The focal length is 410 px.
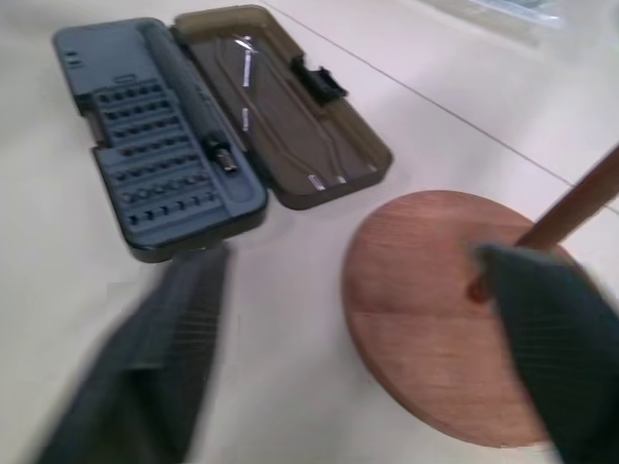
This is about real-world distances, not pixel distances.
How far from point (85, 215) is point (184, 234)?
62 mm

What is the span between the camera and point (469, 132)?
1.066 feet

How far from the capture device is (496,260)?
0.312 ft

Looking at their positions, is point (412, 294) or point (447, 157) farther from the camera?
point (447, 157)

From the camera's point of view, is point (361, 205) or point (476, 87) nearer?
point (361, 205)

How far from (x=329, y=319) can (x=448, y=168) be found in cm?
15.3

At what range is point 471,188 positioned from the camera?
286 millimetres

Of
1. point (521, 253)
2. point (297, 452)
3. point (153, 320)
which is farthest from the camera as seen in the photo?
point (297, 452)

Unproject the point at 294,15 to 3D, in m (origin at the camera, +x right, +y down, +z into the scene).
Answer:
(-0.015, -0.212, 0.394)

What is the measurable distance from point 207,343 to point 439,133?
0.284 meters

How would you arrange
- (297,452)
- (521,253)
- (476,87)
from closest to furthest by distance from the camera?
1. (521,253)
2. (297,452)
3. (476,87)

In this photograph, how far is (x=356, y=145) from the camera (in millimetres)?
277

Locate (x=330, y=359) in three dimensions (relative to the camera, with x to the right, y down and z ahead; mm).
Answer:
(10, 62, 197)

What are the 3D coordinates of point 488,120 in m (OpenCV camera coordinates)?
(0.149, -0.093, 0.340)

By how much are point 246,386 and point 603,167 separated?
6.45 inches

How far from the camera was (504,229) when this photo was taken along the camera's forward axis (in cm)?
25.2

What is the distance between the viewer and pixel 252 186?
0.231m

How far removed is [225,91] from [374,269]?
0.582 ft

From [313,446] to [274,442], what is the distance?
0.017m

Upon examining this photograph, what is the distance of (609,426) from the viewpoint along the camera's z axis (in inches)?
2.51

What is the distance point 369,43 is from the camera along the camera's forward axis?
1.262ft

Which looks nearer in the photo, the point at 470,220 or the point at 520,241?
the point at 520,241

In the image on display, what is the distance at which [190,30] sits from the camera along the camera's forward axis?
13.23 inches
